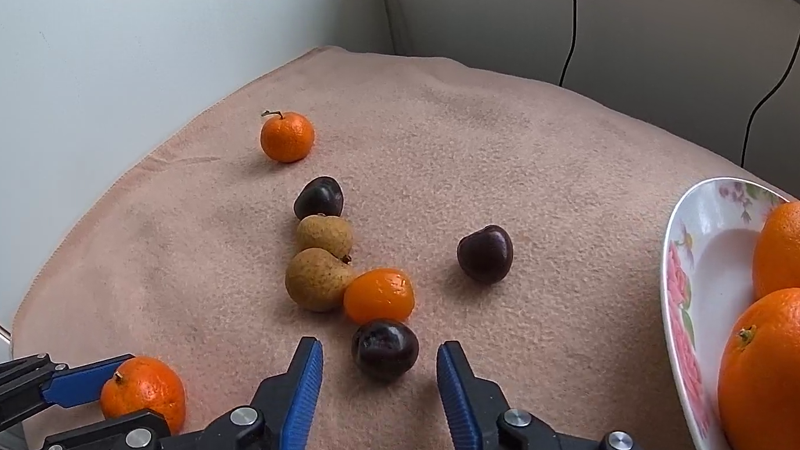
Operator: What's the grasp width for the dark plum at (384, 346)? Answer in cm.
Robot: 2.2 centimetres
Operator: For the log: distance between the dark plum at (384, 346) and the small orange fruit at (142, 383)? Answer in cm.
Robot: 9.8 centimetres
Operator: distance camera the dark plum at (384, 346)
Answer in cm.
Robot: 11.8 centimetres
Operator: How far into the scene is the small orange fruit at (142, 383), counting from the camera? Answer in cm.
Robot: 11.3 centimetres
